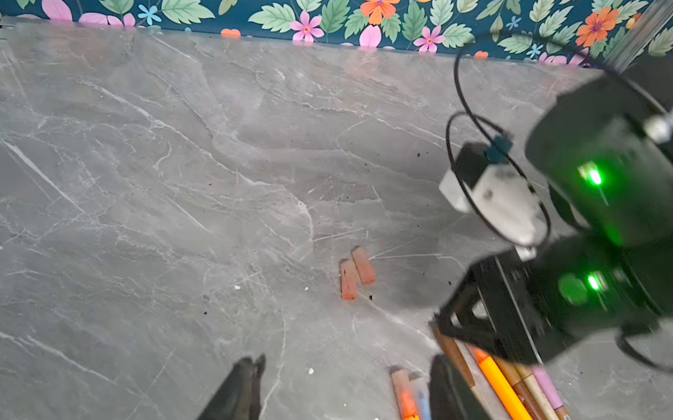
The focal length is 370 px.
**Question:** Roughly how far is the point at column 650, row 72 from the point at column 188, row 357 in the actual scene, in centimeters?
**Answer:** Estimated: 37cm.

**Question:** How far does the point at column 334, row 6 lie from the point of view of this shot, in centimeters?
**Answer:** Looks like 60cm.

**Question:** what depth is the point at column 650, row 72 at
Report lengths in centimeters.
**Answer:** Around 14cm.

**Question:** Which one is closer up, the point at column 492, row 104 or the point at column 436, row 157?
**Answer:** I'd say the point at column 436, row 157.

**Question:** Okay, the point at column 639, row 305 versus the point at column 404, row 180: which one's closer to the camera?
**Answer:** It's the point at column 639, row 305.

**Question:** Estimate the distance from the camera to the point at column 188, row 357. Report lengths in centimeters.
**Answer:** It's roughly 35cm from the lens.

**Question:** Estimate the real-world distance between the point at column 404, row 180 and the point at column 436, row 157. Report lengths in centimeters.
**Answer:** ~7cm

